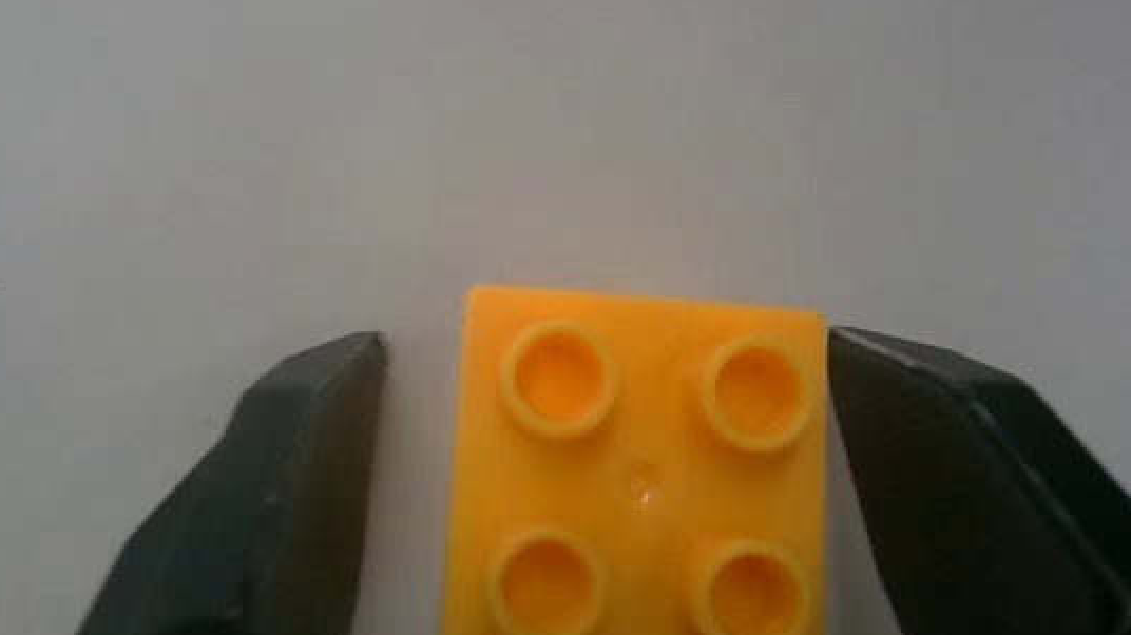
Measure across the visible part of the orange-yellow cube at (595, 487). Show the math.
Actual span ≈ 3.6 cm
Edge pixels: (454, 478), (824, 502)
Span in pixels = √((824 - 454)² + (502 - 478)²) = 371 px
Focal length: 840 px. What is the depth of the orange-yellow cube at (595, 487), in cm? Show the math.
Distance from the camera = focal length × actual span / span in pixels = 840 × 3.6 / 371 = 8.2 cm
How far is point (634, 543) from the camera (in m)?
0.08
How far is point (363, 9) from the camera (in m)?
0.11
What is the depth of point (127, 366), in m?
0.11
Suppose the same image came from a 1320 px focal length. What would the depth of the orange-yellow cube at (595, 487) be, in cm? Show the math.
Distance from the camera = focal length × actual span / span in pixels = 1320 × 3.6 / 371 = 12.8 cm
